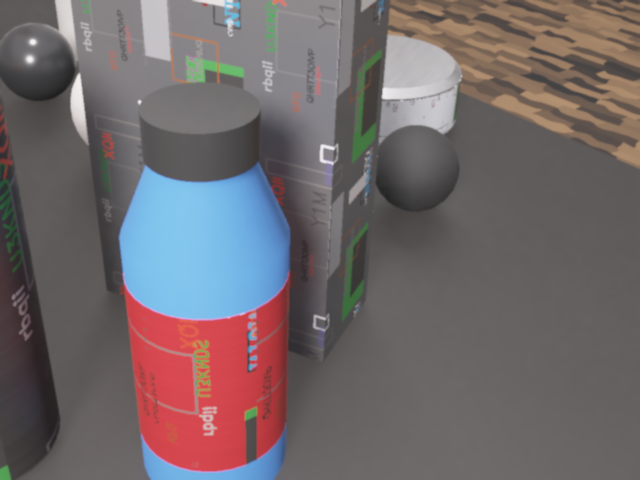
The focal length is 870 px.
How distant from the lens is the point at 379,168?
0.393 metres

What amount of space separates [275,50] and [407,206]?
0.495 ft

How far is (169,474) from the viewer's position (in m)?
0.259

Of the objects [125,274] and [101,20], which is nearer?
[125,274]

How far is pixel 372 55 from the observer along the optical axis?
0.916ft

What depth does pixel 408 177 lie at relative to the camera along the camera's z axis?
38.4 cm

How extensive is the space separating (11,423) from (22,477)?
23 millimetres

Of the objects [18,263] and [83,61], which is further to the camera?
[83,61]

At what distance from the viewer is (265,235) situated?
0.222m

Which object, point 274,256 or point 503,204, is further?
point 503,204

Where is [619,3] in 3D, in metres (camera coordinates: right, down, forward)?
(1.024, -0.809, 2.967)

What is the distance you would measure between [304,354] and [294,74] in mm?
109

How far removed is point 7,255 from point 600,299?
0.774ft

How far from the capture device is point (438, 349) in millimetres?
326

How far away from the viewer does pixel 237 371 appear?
0.235 meters

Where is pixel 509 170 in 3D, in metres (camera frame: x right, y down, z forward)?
(0.097, -0.036, 0.446)

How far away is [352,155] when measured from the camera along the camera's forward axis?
0.287 m
